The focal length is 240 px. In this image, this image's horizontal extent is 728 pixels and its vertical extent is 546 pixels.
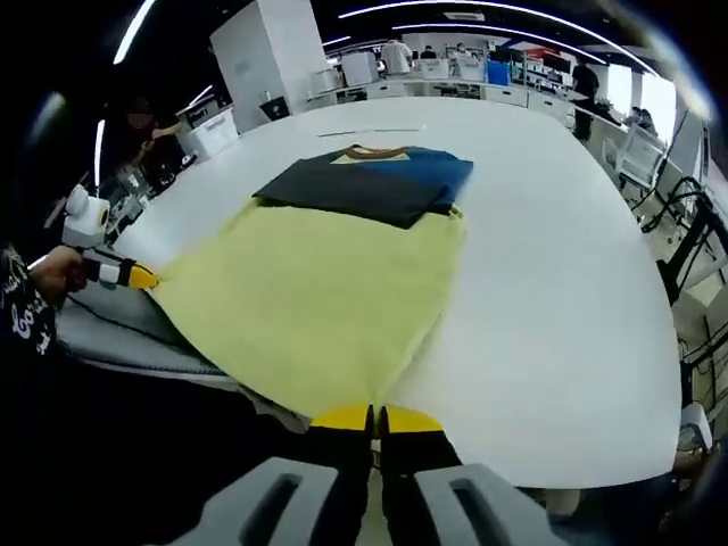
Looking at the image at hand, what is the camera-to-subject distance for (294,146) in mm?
555

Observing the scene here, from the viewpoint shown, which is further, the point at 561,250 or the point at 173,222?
the point at 173,222

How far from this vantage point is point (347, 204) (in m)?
0.283

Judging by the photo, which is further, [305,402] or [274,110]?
[274,110]

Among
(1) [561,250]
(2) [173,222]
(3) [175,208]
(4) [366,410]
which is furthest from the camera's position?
(3) [175,208]

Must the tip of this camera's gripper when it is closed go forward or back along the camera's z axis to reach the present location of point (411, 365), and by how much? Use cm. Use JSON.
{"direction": "forward", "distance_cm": 2.8}

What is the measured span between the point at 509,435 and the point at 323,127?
2.737 feet

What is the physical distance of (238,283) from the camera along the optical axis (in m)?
0.223

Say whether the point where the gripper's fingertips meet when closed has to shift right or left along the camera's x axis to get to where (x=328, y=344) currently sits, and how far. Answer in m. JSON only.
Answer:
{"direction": "left", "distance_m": 0.042}

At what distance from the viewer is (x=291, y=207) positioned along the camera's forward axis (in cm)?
31.0

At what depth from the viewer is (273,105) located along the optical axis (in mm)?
1873

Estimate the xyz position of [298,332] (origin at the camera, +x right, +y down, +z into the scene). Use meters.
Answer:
(-0.056, 0.030, 0.170)

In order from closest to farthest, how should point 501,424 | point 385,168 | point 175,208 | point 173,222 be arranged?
point 501,424 < point 385,168 < point 173,222 < point 175,208

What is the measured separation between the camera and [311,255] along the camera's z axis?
0.229 m

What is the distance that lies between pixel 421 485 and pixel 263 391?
12.2cm

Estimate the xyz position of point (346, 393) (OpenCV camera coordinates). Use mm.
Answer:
(-16, 60, 133)

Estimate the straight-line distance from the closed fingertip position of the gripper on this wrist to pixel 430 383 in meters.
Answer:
0.034

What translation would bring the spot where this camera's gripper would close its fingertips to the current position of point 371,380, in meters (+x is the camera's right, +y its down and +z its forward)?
(-0.012, -0.002, 0.010)

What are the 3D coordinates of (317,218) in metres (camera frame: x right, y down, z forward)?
(-0.065, -0.086, 0.268)

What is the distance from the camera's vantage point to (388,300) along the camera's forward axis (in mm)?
179

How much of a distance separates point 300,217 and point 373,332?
19.1 centimetres

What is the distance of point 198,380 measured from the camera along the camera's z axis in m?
0.157

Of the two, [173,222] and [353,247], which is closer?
[353,247]

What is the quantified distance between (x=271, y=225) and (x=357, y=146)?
0.268 m

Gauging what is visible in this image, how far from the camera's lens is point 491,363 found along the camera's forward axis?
14.8 cm

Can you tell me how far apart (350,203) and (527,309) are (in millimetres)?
231

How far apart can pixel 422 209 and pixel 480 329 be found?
0.501 feet
